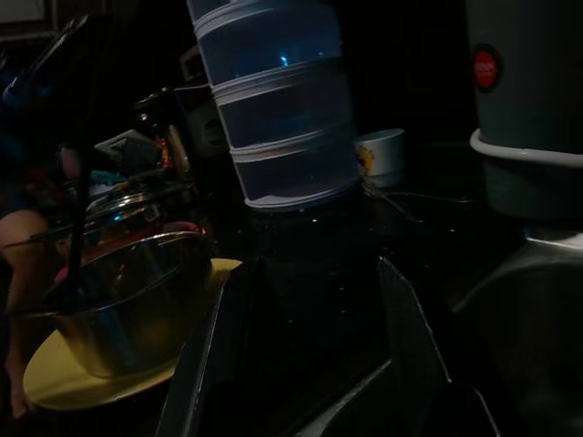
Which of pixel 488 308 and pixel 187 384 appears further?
pixel 488 308

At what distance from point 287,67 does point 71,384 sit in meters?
0.467

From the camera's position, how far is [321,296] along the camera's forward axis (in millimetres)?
345

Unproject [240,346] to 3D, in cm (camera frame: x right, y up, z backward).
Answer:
(-1.0, -2.6, -6.9)

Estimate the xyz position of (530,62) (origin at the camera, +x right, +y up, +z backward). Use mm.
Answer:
(205, 126, -320)

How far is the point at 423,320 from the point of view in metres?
0.076

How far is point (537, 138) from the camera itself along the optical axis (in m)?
0.337

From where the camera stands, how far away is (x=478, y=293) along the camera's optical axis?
0.342 meters

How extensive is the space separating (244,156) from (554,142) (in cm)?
43.0

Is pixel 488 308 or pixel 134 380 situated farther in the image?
pixel 488 308

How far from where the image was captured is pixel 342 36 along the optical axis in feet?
2.042

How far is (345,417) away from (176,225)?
18.29 inches

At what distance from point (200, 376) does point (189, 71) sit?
1.196m

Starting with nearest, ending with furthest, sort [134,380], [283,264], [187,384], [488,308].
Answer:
[187,384]
[134,380]
[488,308]
[283,264]

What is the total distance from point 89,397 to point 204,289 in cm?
11.1

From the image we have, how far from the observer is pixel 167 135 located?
2.874 ft

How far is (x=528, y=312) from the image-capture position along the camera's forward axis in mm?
353

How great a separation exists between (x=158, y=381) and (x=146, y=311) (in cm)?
5.5

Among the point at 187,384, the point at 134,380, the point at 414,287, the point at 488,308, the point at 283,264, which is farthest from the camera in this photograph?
the point at 283,264

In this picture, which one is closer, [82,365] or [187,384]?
[187,384]

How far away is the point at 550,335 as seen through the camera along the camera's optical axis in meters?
0.353

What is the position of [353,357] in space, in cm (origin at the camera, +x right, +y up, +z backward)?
(4.5, -11.0, -27.4)

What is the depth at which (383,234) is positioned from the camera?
0.437 metres
